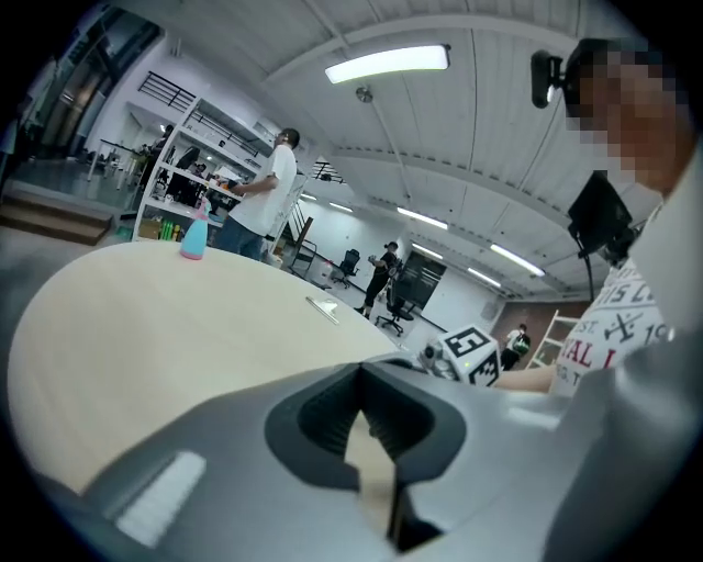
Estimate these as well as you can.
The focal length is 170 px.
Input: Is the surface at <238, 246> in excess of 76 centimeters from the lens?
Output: Yes.
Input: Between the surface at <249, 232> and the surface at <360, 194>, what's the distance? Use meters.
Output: Best guess: 3.994 meters.
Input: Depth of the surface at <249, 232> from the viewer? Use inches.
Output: It's about 47.5 inches away.
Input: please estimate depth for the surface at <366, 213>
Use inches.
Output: The surface at <366, 213> sits about 191.0 inches away.
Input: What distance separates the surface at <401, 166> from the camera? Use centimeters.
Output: About 230.8 centimeters from the camera.
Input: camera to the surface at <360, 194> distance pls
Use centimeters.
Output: The camera is 444.3 centimeters from the surface at <360, 194>.
